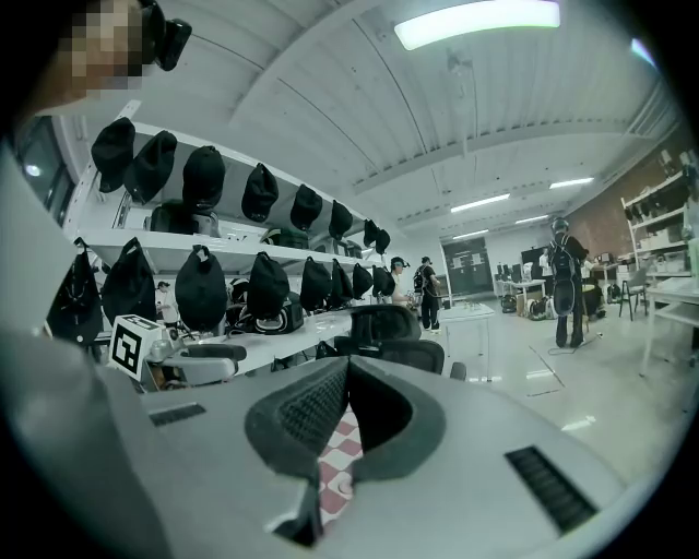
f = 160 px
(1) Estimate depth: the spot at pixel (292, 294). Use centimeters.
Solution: 98.5
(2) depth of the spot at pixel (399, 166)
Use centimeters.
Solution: 203.0
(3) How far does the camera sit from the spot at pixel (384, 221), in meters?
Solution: 3.807
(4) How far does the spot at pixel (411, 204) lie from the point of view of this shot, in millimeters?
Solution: 3302
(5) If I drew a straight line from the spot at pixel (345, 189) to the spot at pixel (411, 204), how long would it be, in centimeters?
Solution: 164.4
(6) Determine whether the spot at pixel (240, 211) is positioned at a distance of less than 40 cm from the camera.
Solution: No.
